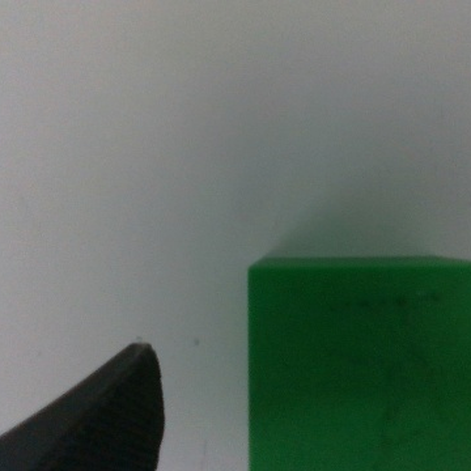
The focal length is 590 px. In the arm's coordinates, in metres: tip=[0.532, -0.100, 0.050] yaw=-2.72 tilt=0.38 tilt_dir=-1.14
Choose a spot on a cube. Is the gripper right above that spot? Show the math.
Cube: at (372, 360)
Where the gripper would land: (343, 391)
Gap right in the image ≈ 0.006 m
Gap up in the image ≈ 0.006 m
Image right, in the arm's axes = (cos(yaw), sin(yaw)) = (cos(-2.72), sin(-2.72)) = (-0.912, -0.409)
Image up, in the arm's axes = (-sin(yaw), cos(yaw)) = (0.409, -0.912)
Move = gap right * image right + gap up * image up = 0.006 * (-0.912, -0.409) + 0.006 * (0.409, -0.912) = (-0.003, -0.008) m
Goal = tip + move = (0.532, -0.100) + (-0.003, -0.008) = (0.529, -0.108) m
Length of the move = sqrt((-0.003)^2 + (-0.008)^2) = 0.009 m
Lined up (within 0.02 m)? 0.009 < 0.02, so yes
